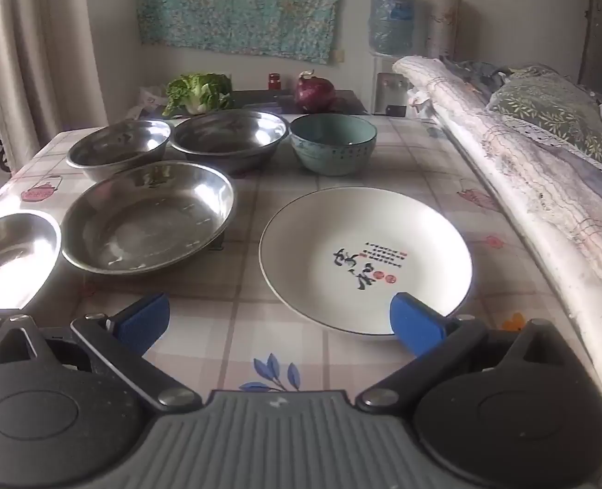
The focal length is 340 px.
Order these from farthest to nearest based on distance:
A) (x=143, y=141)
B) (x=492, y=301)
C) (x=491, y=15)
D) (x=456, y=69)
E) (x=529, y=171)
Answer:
1. (x=491, y=15)
2. (x=456, y=69)
3. (x=143, y=141)
4. (x=529, y=171)
5. (x=492, y=301)

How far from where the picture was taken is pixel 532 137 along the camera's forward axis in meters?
0.47

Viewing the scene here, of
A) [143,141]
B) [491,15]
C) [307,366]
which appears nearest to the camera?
[307,366]

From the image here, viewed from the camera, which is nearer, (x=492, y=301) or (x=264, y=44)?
(x=492, y=301)

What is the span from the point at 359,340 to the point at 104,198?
31.7 centimetres

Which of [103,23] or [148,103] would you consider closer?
[103,23]

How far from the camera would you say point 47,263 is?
0.29 meters

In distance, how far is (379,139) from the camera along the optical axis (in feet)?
1.75

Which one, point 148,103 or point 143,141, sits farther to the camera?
point 148,103

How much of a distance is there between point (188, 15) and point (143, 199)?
194.2 cm

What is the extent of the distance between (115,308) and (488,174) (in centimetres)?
50.4

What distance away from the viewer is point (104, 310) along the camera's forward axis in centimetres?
26.6

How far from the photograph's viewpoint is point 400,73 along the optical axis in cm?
82.9

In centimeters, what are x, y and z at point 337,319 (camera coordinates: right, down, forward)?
(2.8, 5.8, 26.1)

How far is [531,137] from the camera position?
46.9 centimetres

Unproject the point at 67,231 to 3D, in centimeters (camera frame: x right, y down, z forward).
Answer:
(-23.8, -0.9, 29.6)

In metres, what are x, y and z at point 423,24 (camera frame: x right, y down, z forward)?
(0.774, -1.305, 1.696)

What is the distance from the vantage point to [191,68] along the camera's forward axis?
194.5 centimetres

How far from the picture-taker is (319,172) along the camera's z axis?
42.5 centimetres

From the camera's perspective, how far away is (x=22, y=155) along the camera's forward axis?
1.27m

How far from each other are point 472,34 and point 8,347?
7.969 feet

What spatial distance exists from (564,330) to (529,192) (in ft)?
0.62

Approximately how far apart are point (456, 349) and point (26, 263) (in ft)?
1.35
